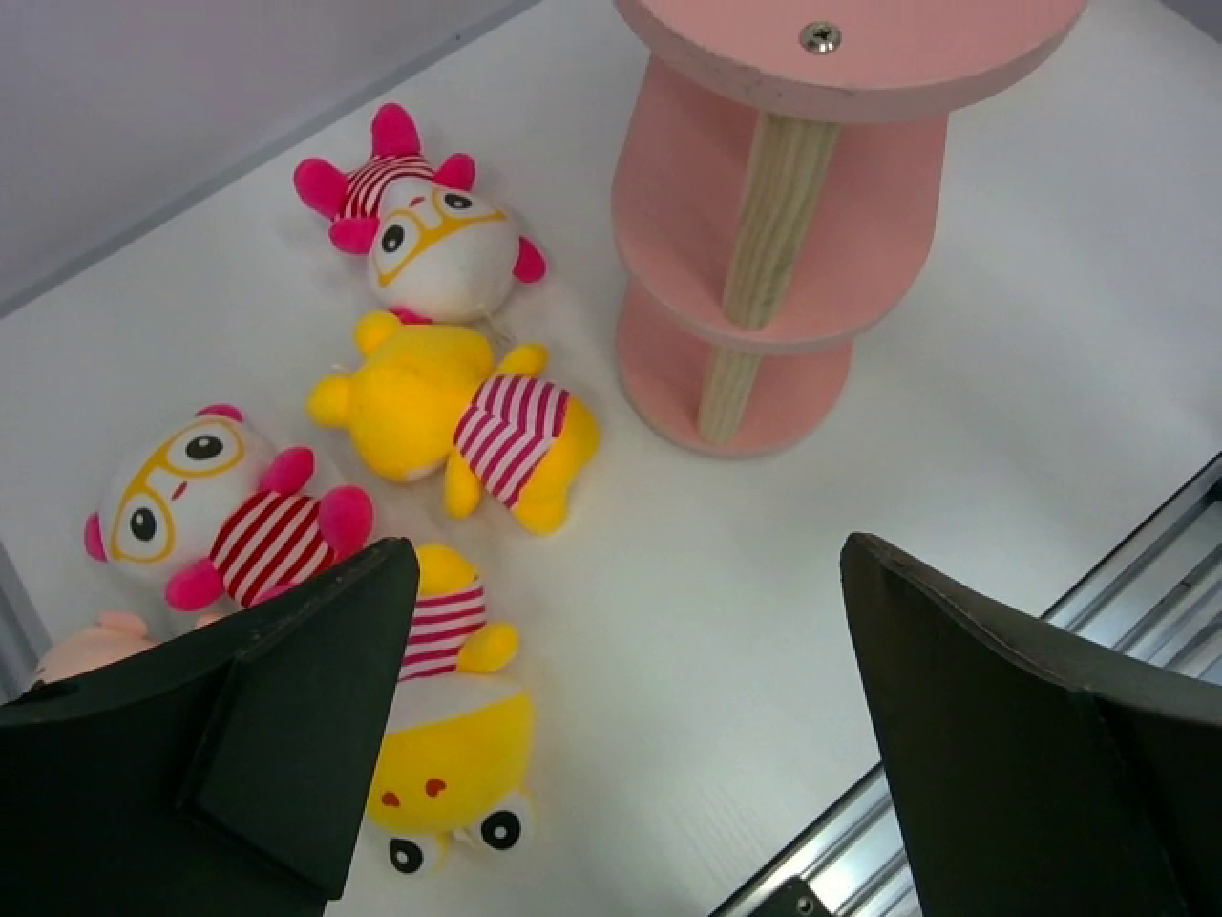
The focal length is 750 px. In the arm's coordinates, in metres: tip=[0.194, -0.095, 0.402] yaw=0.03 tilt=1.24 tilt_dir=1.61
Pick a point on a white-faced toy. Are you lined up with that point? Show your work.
White-faced toy: at (220, 526)
Spot straight below the gripper: (651, 692)
Error right in the picture ≈ -0.279 m
Error up in the picture ≈ 0.097 m
Picture right, in the arm's axes = (cos(yaw), sin(yaw)) = (cos(0.03), sin(0.03)) = (1.000, 0.030)
Picture up, in the arm's axes = (-sin(yaw), cos(yaw)) = (-0.030, 1.000)
Move = error right * picture right + error up * picture up = -0.279 * (1.000, 0.030) + 0.097 * (-0.030, 1.000) = (-0.282, 0.089) m
Goal = tip + move = (0.194, -0.095) + (-0.282, 0.089) = (-0.088, -0.006) m
Distance to move = sqrt((-0.282)^2 + 0.089^2) = 0.296 m
Lined up (within 0.02 m)? 0.296 >= 0.02, so no
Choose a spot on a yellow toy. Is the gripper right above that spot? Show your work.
Yellow toy: at (449, 765)
Spot straight below the gripper: (651, 692)
Error right in the picture ≈ -0.113 m
Error up in the picture ≈ -0.046 m
Picture right, in the arm's axes = (cos(yaw), sin(yaw)) = (cos(0.03), sin(0.03)) = (1.000, 0.030)
Picture up, in the arm's axes = (-sin(yaw), cos(yaw)) = (-0.030, 1.000)
Move = error right * picture right + error up * picture up = -0.113 * (1.000, 0.030) + (-0.046) * (-0.030, 1.000) = (-0.112, -0.049) m
Goal = tip + move = (0.194, -0.095) + (-0.112, -0.049) = (0.082, -0.144) m
Distance to move = sqrt((-0.112)^2 + (-0.049)^2) = 0.122 m
Lined up (within 0.02 m)? 0.122 >= 0.02, so no
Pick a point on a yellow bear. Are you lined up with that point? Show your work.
Yellow bear: at (468, 419)
Spot straight below the gripper: (651, 692)
Error right in the picture ≈ -0.119 m
Error up in the picture ≈ 0.170 m
Picture right, in the arm's axes = (cos(yaw), sin(yaw)) = (cos(0.03), sin(0.03)) = (1.000, 0.030)
Picture up, in the arm's axes = (-sin(yaw), cos(yaw)) = (-0.030, 1.000)
Move = error right * picture right + error up * picture up = -0.119 * (1.000, 0.030) + 0.170 * (-0.030, 1.000) = (-0.124, 0.166) m
Goal = tip + move = (0.194, -0.095) + (-0.124, 0.166) = (0.070, 0.071) m
Distance to move = sqrt((-0.124)^2 + 0.166^2) = 0.207 m
Lined up (within 0.02 m)? 0.207 >= 0.02, so no
